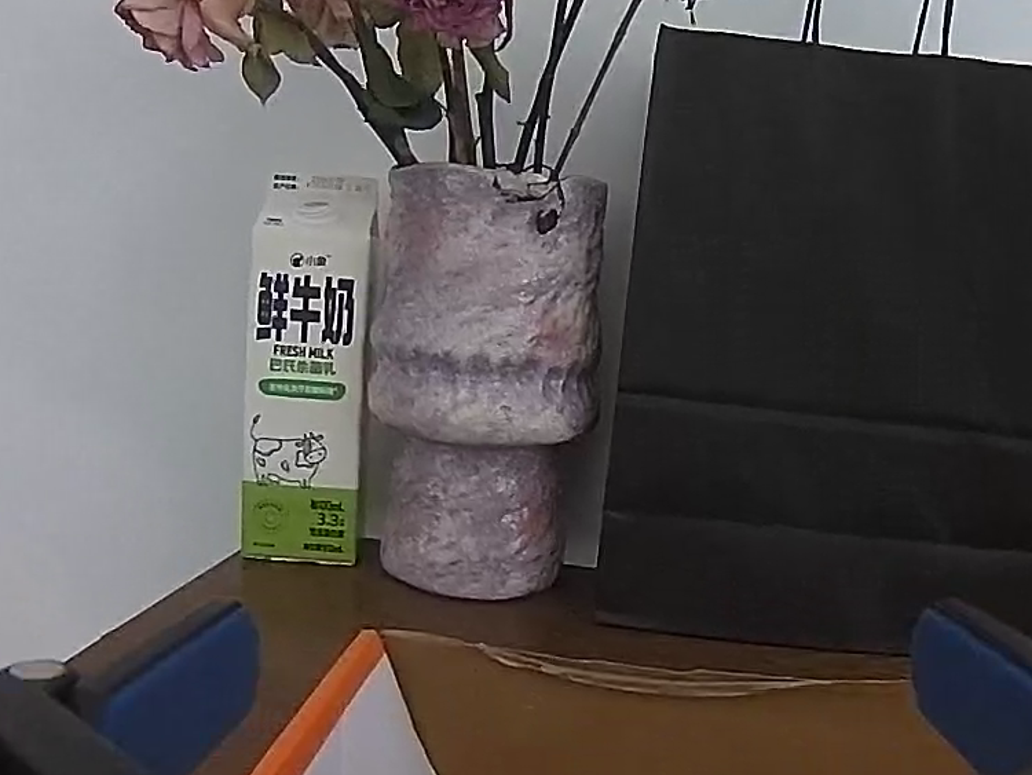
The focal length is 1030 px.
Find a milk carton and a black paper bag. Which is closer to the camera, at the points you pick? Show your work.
Milk carton: at (302, 368), depth ≈ 59.0 cm
Black paper bag: at (867, 244), depth ≈ 53.0 cm
Depths: 53.0 < 59.0
Closer to the camera: black paper bag
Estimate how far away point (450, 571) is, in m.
0.575
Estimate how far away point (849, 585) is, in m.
0.537
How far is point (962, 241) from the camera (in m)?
0.518
